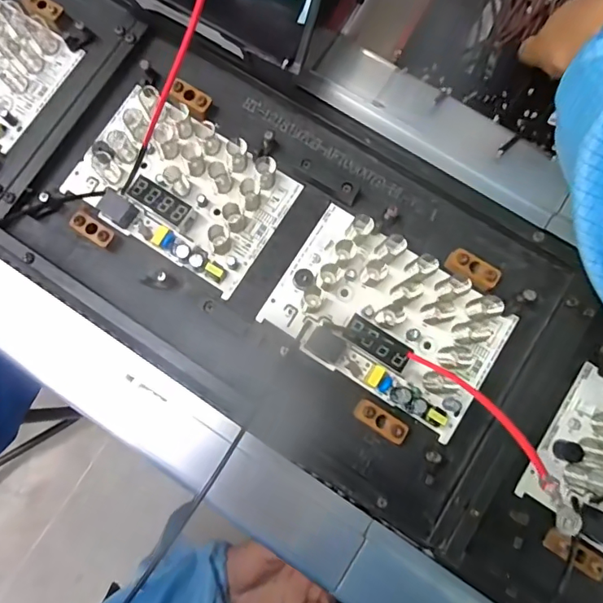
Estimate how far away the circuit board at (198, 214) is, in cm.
30.9
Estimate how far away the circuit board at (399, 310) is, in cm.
29.2
